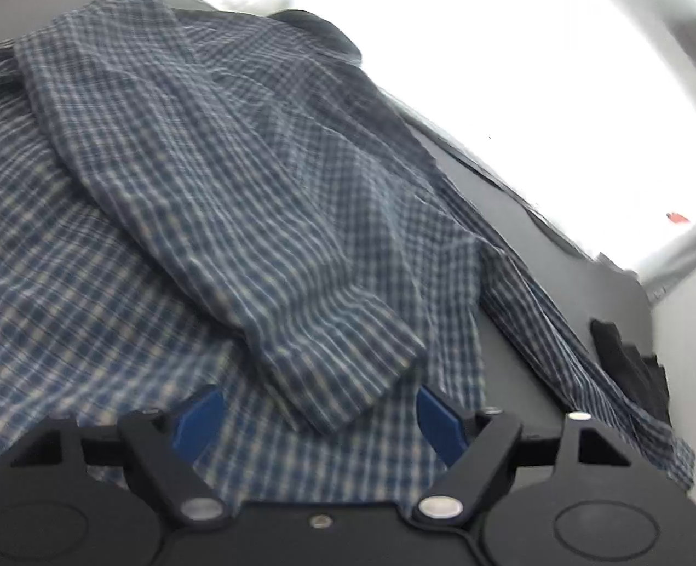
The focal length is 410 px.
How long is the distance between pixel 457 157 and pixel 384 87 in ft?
0.52

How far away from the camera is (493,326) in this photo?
34.8 cm

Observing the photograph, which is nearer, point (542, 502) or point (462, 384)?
point (542, 502)

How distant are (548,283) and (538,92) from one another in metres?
0.30

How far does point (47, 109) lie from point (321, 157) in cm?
22.9

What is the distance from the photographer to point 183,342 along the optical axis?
185 millimetres

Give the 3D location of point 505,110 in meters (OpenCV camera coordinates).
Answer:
(0.253, -0.272, 0.573)

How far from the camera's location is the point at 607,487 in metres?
0.05

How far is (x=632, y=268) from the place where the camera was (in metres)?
0.73

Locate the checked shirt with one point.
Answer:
(42, 250)

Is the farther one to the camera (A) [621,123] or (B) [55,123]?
(A) [621,123]

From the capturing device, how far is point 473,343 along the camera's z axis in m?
0.30

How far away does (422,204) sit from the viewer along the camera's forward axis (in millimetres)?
385

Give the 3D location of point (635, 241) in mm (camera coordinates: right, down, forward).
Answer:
(590, -87, 682)

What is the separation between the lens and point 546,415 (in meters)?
0.32

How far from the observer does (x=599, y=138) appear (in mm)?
559

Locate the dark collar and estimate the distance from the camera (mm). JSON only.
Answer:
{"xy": [316, 28], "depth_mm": 460}

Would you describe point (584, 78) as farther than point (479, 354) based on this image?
Yes

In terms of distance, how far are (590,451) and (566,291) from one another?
0.53 metres
